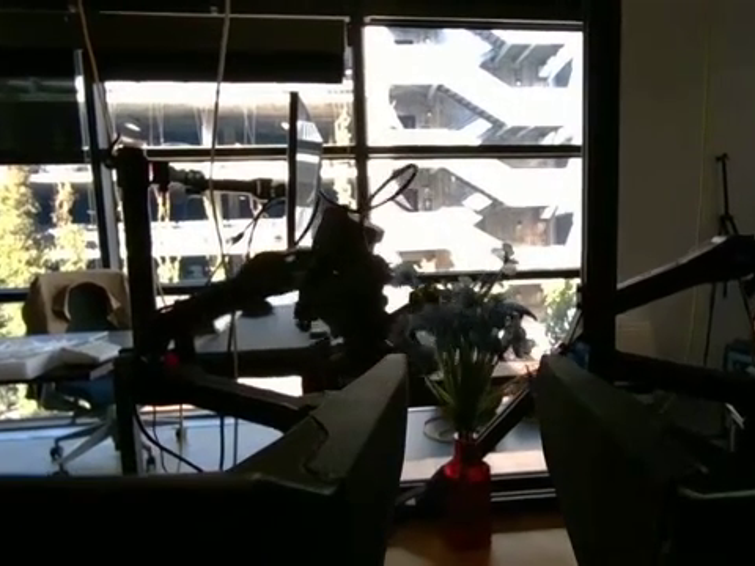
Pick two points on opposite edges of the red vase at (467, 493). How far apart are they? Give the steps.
True span ≈ 5.7 cm
Edge pixels: (444, 494), (490, 493)
Span in the image = √((490 - 444)² + (494 - 493)²) = 46 px
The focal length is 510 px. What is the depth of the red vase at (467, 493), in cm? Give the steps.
Depth = focal length × true span / span in the image = 510 × 5.7 / 46 = 63.2 cm
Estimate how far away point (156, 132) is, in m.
3.009
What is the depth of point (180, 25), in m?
2.860
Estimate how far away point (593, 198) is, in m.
0.618
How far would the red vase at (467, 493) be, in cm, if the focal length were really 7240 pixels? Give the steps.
Depth = focal length × true span / span in the image = 7240 × 5.7 / 46 = 897.1 cm
